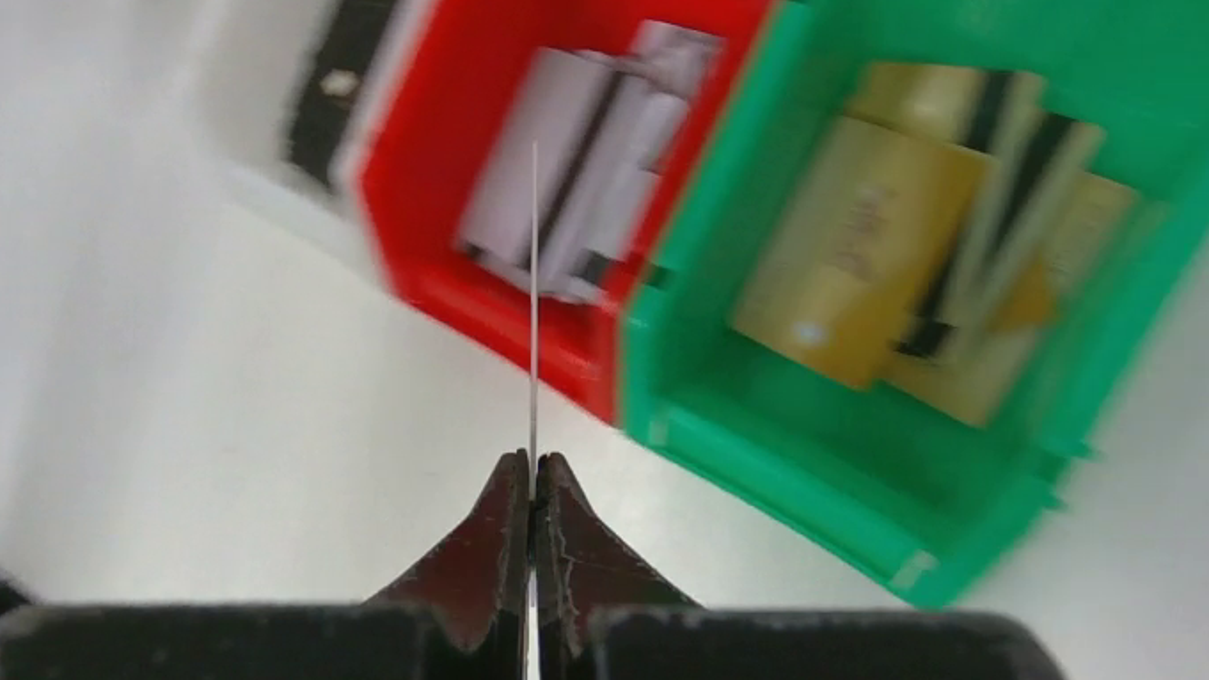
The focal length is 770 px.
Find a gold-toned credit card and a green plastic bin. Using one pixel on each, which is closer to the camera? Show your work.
Gold-toned credit card: pixel (856, 253), depth ≈ 26.4 cm
Green plastic bin: pixel (1154, 31), depth ≈ 19.2 cm
Depths: 19.2 < 26.4
Answer: green plastic bin
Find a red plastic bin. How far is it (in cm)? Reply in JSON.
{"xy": [526, 0], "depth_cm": 29.4}
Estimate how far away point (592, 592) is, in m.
0.081
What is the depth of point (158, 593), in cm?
43.9
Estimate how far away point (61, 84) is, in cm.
50.8
